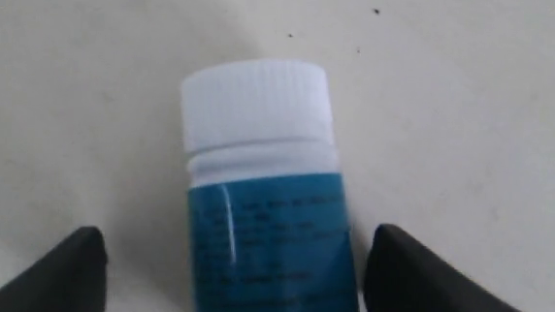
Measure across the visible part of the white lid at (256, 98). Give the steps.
Actual span: about 1.8 cm
Edges: (254, 61), (259, 141)
Span in the image = sqrt((259 - 254)^2 + (141 - 61)^2) = 80 px
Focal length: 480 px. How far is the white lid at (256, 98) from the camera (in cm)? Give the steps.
Distance from the camera = focal length * actual span / span in the image = 480 * 1.8 / 80 = 10.8 cm
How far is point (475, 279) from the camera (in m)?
0.13
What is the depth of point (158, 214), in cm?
13.4
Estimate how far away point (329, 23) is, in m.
0.15
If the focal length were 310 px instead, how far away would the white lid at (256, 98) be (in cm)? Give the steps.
Distance from the camera = focal length * actual span / span in the image = 310 * 1.8 / 80 = 7.0 cm
